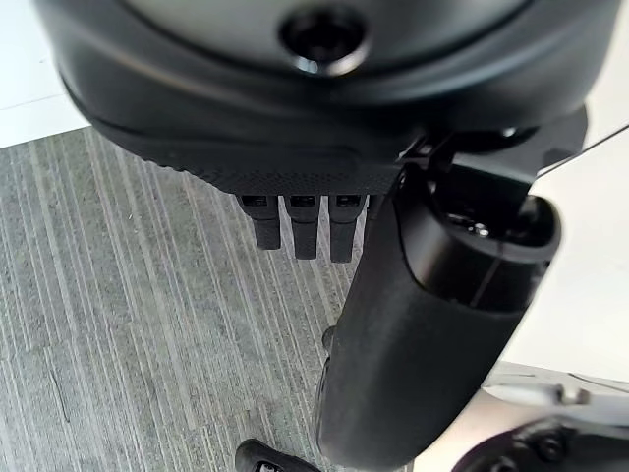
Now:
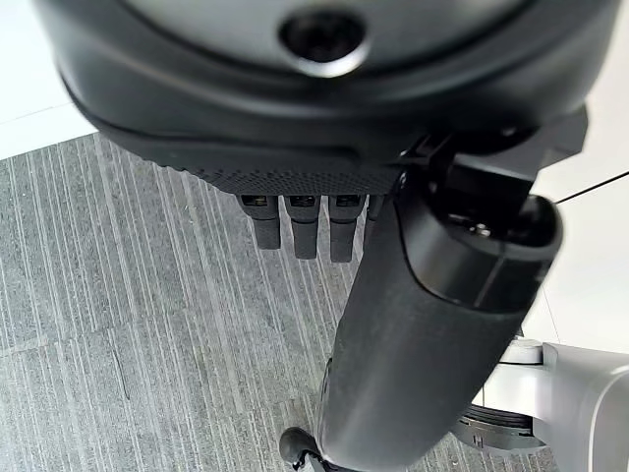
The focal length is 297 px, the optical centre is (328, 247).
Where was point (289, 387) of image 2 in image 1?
[244, 398]
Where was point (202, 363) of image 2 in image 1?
[151, 379]
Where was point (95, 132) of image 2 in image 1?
[32, 140]
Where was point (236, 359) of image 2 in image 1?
[187, 372]
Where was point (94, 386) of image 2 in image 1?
[30, 411]
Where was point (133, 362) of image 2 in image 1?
[72, 382]
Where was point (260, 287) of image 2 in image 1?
[212, 296]
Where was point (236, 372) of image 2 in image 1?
[187, 386]
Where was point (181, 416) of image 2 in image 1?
[128, 437]
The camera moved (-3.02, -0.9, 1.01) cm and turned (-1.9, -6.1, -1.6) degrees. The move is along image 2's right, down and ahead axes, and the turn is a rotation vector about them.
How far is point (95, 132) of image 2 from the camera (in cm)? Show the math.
In image 1: (32, 140)
Lens distortion: small
Corrected for the turn = (32, 140) rotated by (1.9, 6.1, 1.6) degrees = (89, 132)
Shift in x = 89 - 95 = -6 px, too small to triangulate
Depth ~ 60.9 cm
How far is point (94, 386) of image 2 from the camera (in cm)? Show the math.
In image 1: (30, 411)
Lens distortion: too large to triangulate
Depth ~ 58.7 cm
